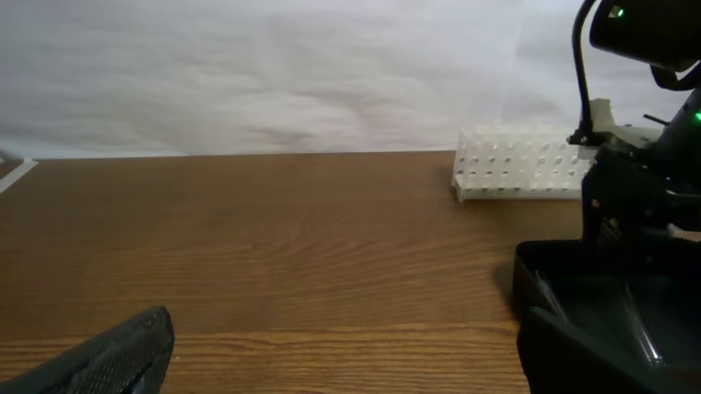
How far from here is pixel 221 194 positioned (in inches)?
20.32

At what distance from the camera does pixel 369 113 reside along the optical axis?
23.83 inches

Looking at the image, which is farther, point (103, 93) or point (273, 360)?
point (103, 93)

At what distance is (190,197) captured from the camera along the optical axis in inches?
20.00

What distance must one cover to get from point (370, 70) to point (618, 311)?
448 millimetres

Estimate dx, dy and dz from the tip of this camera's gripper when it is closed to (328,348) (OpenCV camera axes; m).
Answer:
(-0.013, 0.088, 0.194)

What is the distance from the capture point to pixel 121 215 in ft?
1.543

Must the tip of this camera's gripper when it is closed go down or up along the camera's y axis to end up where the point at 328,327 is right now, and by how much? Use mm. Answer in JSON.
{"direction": "down", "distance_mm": 77}

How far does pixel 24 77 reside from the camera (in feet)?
1.843

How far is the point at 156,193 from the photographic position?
51.9cm

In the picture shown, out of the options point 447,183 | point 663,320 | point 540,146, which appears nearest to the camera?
point 663,320

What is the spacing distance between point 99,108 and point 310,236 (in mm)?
452

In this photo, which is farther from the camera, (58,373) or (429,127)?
(429,127)

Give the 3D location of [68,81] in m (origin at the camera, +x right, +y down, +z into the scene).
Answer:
(-0.445, -0.188, 0.566)

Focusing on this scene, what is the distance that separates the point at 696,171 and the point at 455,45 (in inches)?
15.78

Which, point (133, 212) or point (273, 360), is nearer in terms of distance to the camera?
point (273, 360)

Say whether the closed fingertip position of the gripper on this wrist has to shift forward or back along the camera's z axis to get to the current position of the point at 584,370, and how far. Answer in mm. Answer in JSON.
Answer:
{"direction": "back", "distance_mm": 26}

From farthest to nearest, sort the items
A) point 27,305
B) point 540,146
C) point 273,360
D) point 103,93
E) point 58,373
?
1. point 103,93
2. point 540,146
3. point 27,305
4. point 273,360
5. point 58,373

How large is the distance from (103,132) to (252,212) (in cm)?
35.5

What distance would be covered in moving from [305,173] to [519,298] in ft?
1.173

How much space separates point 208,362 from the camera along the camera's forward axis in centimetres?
28.1

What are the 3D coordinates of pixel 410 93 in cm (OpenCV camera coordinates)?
(11.0, -17.4, 59.0)

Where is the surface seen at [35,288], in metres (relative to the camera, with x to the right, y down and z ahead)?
(-0.312, 0.091, 0.355)

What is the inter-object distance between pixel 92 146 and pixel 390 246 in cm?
56.4

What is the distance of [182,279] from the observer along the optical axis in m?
0.365

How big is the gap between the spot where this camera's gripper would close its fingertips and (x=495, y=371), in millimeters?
230

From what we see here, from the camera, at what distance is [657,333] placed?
298 mm
